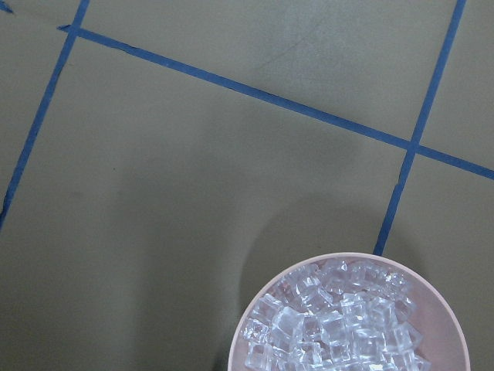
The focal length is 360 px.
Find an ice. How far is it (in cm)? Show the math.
Pixel: (259, 355)
Edge pixels: (247, 355), (271, 358)
Size in the image = √((271 - 247)² + (358 - 355)²) = 24 px
True size ≈ 2.4 cm
Depth = focal length × true size / size in the image = 360 × 2.4 / 24 = 36.0 cm
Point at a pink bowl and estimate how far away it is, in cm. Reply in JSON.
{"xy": [443, 345], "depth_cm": 31.8}
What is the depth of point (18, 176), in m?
0.394
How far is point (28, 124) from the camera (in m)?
0.397
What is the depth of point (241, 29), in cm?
40.2
